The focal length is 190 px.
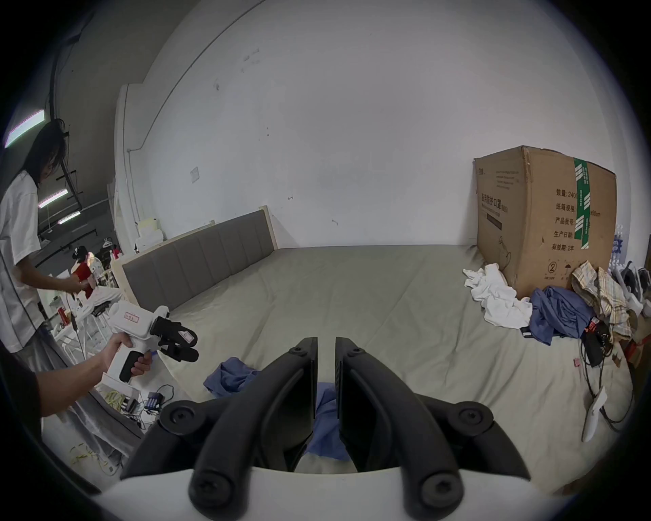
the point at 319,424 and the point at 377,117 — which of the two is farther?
the point at 377,117

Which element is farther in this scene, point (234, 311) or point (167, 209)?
point (167, 209)

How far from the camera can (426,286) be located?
65.9 cm

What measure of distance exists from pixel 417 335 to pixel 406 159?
0.936m

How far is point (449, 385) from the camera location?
0.293 meters

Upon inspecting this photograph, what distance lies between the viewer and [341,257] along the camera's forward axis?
1100 mm

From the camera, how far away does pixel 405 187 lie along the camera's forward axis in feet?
3.300

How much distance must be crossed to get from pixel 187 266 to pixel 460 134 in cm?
171.1

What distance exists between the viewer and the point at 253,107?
3.902 ft

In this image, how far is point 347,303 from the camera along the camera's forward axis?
668mm

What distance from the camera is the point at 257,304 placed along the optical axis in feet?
2.532

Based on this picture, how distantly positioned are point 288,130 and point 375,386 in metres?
1.514

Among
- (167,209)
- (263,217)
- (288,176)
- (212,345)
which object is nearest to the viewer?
(212,345)

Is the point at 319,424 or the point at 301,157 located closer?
the point at 319,424

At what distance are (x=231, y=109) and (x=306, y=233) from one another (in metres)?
1.408

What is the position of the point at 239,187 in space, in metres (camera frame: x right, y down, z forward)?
(-0.798, -0.687, 1.593)

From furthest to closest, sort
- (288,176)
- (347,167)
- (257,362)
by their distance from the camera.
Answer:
(288,176)
(347,167)
(257,362)

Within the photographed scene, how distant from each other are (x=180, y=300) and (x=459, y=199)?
1.690m

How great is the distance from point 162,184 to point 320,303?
3705mm

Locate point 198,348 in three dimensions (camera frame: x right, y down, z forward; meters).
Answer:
(-0.444, 0.306, 0.536)

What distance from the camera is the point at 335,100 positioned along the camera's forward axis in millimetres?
945

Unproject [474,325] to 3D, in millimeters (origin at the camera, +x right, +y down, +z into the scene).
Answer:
(416, 180, 415)

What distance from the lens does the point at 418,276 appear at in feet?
2.409
